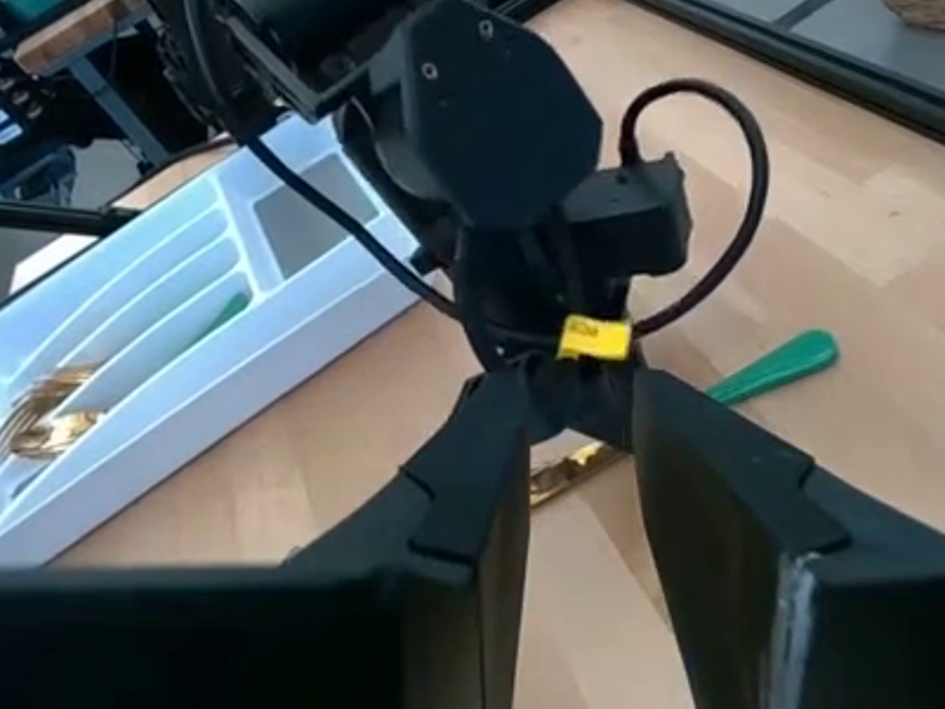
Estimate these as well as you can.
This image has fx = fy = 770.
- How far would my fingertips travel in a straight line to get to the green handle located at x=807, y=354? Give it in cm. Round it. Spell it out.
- thirty-one centimetres
